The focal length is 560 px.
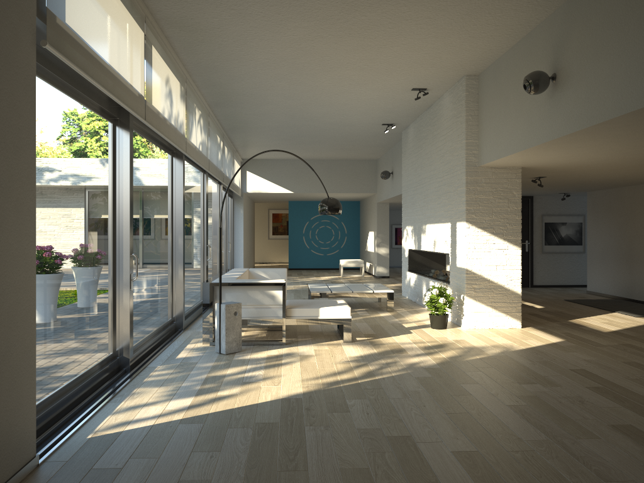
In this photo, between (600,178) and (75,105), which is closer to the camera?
(75,105)

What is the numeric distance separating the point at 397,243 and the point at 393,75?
12.6 m

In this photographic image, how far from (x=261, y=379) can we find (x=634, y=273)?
7.52 metres

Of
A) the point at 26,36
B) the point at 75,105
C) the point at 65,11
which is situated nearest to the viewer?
the point at 26,36

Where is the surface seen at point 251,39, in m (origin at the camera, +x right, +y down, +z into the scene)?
(-0.69, -1.91, 5.47)

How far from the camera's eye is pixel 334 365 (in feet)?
15.9

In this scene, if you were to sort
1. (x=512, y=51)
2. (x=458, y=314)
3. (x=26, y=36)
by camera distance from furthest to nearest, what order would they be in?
1. (x=458, y=314)
2. (x=512, y=51)
3. (x=26, y=36)

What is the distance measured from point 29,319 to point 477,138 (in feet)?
17.8

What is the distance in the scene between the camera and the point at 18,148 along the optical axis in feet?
8.38

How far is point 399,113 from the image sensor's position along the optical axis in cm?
883

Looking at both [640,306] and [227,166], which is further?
[227,166]

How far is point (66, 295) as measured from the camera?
3.66 meters

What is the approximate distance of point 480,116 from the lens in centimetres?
664

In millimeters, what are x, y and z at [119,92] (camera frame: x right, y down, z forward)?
(-1450, -1017, 3987)

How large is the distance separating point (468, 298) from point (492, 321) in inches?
16.0

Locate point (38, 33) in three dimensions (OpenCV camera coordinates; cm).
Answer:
(-151, -107, 297)

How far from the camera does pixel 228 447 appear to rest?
2.98m

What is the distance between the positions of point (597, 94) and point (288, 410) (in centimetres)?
317

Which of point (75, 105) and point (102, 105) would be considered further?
point (102, 105)

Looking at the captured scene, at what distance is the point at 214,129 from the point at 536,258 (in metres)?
7.26

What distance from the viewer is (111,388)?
160 inches

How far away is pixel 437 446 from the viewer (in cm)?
299

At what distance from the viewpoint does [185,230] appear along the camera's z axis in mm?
6941
